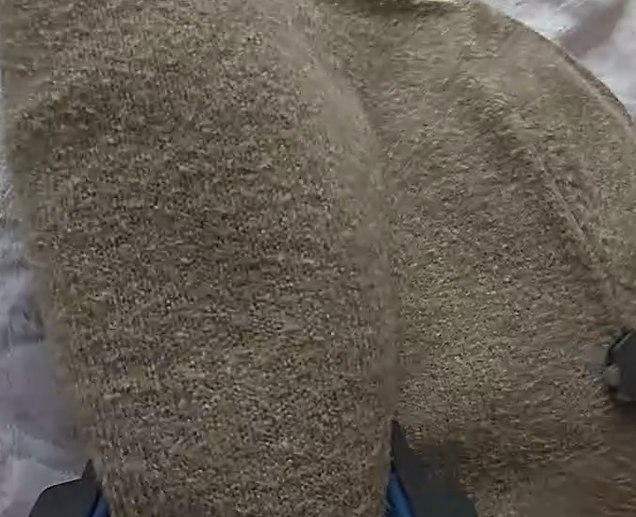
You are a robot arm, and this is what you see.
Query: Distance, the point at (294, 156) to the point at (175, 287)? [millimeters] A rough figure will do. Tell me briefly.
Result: Somewhere around 29 millimetres.
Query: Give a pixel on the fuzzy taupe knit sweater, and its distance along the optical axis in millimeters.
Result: (210, 223), 89 millimetres
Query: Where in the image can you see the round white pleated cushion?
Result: There isn't a round white pleated cushion in this view.
